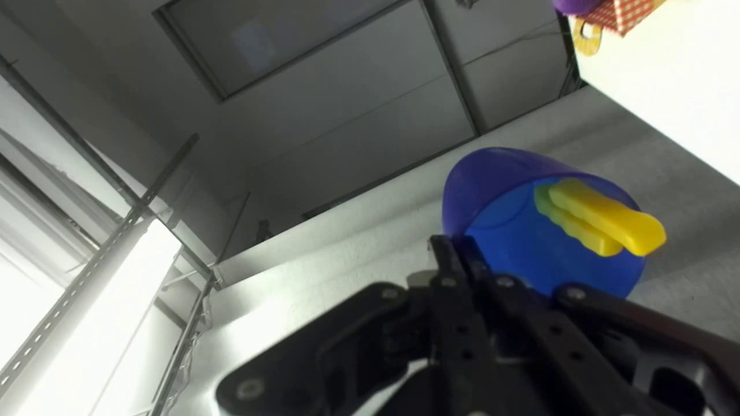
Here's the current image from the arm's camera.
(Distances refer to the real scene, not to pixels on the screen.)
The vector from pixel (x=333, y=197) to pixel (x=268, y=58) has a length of one hundred fifteen centimetres.
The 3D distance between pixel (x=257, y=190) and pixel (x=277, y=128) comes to fifty-seven centimetres.
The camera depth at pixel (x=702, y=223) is one hundred eight centimetres.
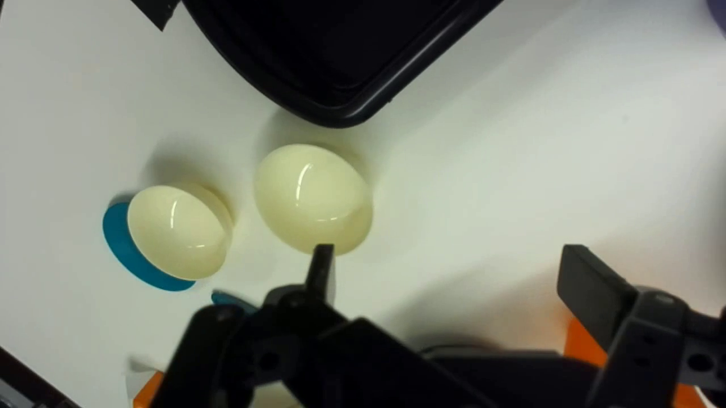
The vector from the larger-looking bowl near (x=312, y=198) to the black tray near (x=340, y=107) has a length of nine centimetres.
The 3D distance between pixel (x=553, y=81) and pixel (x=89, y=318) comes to fifty-five centimetres.
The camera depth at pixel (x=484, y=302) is thirty-one centimetres.
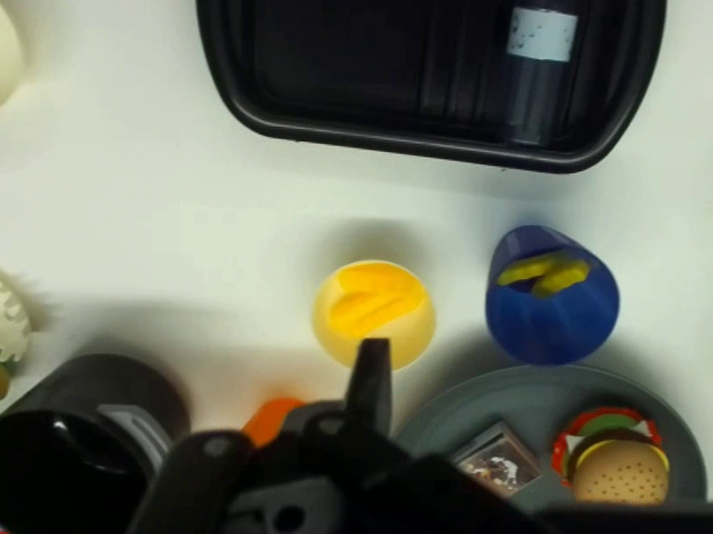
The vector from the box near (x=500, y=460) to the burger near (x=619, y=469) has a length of nine centimetres.
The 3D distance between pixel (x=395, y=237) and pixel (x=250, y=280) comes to ten centimetres.
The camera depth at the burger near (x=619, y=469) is forty-two centimetres.
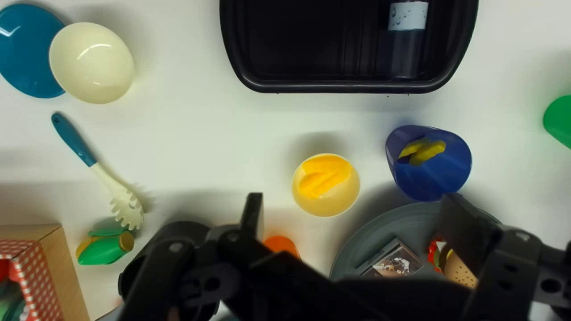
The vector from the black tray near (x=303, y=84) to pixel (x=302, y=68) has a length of three centimetres.
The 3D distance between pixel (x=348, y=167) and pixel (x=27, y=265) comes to thirty-eight centimetres.
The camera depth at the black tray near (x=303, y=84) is thirty-five centimetres.
